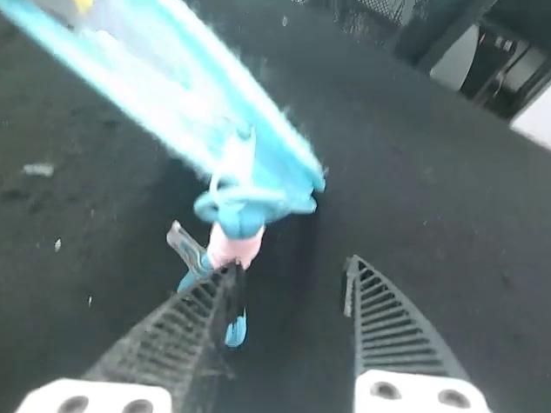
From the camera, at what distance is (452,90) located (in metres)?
0.413

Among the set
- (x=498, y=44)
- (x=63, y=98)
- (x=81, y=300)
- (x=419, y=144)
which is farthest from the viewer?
(x=498, y=44)

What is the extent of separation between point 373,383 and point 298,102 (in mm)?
293

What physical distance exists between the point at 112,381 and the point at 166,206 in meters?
0.183

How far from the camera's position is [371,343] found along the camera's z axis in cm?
9.5

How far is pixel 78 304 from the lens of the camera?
0.210 meters

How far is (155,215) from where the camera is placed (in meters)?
0.249

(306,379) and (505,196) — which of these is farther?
(505,196)

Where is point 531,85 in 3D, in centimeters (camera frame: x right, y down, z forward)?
(91.0, -43.1, 140.9)

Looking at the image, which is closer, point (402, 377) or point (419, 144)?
point (402, 377)

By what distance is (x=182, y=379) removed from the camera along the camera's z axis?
0.268ft

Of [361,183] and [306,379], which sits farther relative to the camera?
[361,183]

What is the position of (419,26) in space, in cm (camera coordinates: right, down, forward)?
(16.4, -20.6, 45.2)

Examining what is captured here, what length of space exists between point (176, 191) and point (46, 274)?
8.9 cm

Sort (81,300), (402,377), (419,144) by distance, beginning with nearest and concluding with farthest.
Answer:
(402,377) < (81,300) < (419,144)

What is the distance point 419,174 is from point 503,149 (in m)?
0.109

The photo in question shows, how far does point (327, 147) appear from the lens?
0.322m

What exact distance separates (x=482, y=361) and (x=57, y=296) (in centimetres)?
25.4

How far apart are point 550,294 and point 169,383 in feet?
1.013

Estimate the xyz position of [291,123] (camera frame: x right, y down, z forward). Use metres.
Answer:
(0.013, -0.069, 0.327)

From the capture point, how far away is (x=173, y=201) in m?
0.258

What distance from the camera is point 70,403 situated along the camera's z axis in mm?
74

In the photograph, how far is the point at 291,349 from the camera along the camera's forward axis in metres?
0.226
